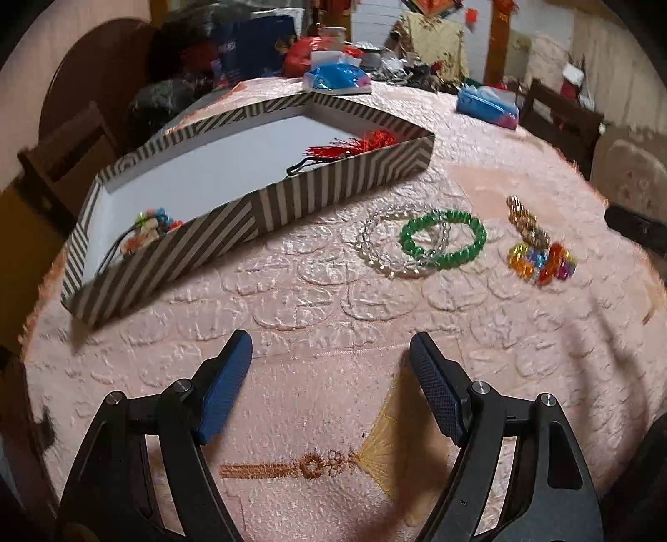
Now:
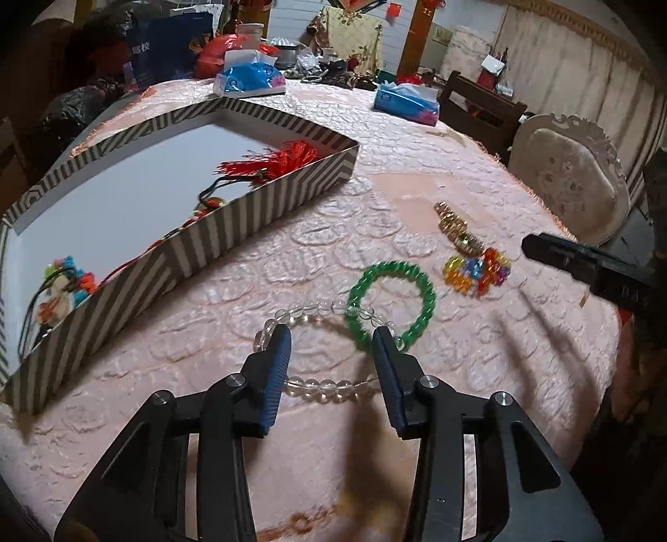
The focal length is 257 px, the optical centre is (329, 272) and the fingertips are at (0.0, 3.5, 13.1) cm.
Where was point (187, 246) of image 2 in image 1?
[272, 201]
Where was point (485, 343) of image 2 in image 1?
[541, 331]
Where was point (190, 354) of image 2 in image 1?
[259, 291]
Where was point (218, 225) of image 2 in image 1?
[302, 188]
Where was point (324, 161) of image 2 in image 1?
[401, 146]
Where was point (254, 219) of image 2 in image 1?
[335, 189]
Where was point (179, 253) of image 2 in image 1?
[264, 207]
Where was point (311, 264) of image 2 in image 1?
[382, 233]
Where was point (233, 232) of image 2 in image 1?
[315, 197]
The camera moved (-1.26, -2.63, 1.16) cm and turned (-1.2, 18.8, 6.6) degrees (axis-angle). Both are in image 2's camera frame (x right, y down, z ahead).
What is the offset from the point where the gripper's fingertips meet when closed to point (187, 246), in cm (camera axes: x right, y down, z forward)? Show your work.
In image 1: (272, 201)
Lens distortion: large, but it mostly cancels out here
Corrected for the turn = (272, 201) rotated by (1.2, -18.8, -6.6) degrees = (162, 198)
Parallax in y = 198 - 246 = -48 px
Pixels from centre = 198 - 272 = -74 px
Depth = (focal length · move down - pixels from centre · move ahead) / parallax = (257 · (-2.63) - (-74) · 1.16) / (-48) = (-675.91 - (-85.84)) / (-48) = -590.07 / (-48) = 12.3 cm
Right of the camera ≈ -7.7 cm
Down from the camera ≈ -1.4 cm
Offset = (right, down, depth) - fingertips = (-7.7, -1.4, 12.3) - (0.0, 3.5, 13.1) = (-7.7, -4.9, -0.8) cm
Between the fingers? no
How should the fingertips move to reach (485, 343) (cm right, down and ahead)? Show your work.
In image 1: (541, 331)
Lens distortion: too large to triangulate
Estimated depth ≈ 14.3 cm
Right of the camera ≈ 10.3 cm
Down from the camera ≈ 4.7 cm
Offset = (right, down, depth) - fingertips = (10.3, 4.7, 14.3) - (0.0, 3.5, 13.1) = (10.3, 1.2, 1.2) cm
Between the fingers? no
